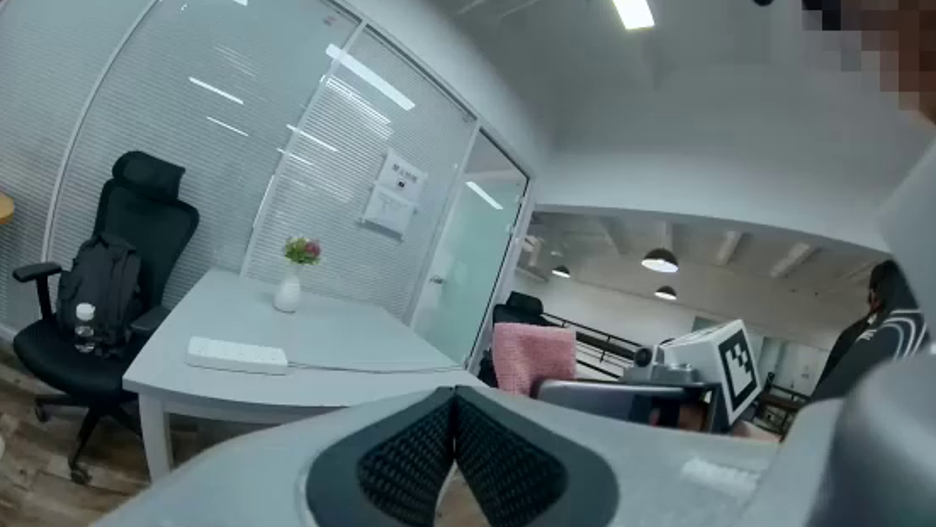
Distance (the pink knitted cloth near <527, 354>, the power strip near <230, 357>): 615 millimeters
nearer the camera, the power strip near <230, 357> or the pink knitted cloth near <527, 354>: the pink knitted cloth
